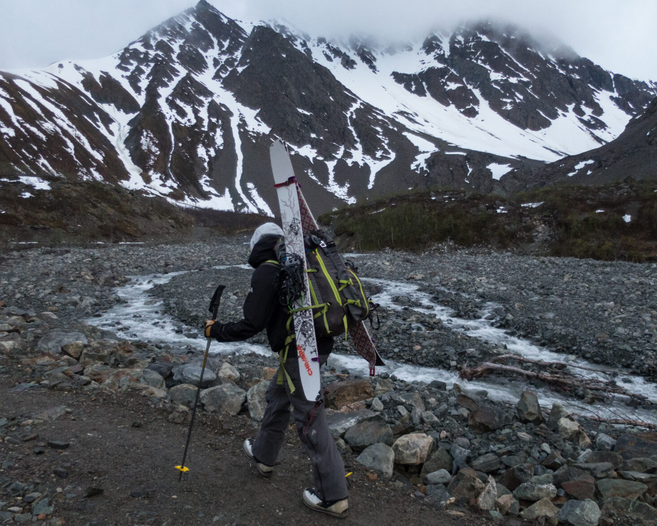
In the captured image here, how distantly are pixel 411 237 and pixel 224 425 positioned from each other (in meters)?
40.4

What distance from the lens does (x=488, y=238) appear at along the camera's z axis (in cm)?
3880

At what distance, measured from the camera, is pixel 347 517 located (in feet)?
11.2

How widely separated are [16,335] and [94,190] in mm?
58567

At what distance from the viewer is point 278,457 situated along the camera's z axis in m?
4.26

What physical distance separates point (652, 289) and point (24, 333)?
742 inches

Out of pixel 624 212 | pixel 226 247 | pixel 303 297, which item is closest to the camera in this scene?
pixel 303 297

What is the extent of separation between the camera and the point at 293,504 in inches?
138

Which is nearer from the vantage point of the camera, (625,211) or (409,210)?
(625,211)

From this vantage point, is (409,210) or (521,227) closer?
(521,227)

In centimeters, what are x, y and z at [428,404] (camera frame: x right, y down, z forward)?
(149, 211, 601)

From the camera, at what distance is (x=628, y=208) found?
34.4 meters

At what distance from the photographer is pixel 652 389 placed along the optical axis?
315 inches

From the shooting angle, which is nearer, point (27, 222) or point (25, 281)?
point (25, 281)

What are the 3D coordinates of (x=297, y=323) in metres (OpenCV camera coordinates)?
(-0.26, 0.51, 3.37)

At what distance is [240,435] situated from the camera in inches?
186

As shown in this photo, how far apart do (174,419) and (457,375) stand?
612cm

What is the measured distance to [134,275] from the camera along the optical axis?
21.9 metres

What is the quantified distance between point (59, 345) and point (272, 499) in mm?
5859

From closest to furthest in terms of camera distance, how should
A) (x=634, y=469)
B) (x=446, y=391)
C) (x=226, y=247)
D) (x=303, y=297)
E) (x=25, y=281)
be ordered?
(x=303, y=297)
(x=634, y=469)
(x=446, y=391)
(x=25, y=281)
(x=226, y=247)

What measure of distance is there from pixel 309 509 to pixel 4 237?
51.4 meters

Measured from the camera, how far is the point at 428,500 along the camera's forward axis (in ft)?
12.6

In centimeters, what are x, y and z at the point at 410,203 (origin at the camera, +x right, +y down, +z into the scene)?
(986, -720, 4824)
